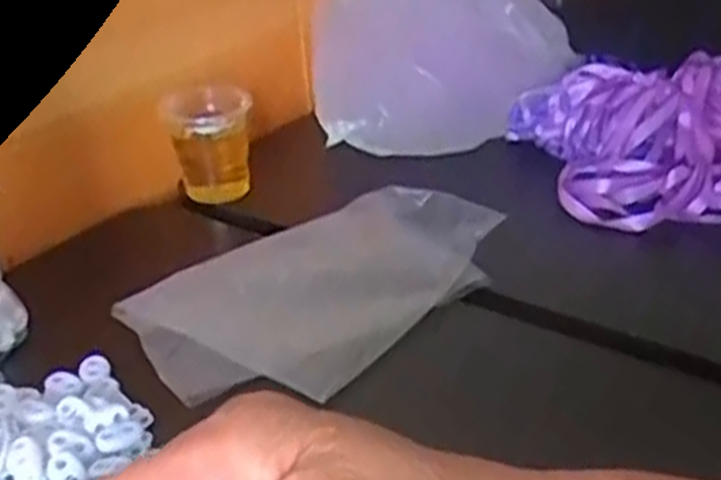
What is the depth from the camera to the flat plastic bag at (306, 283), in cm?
55.1
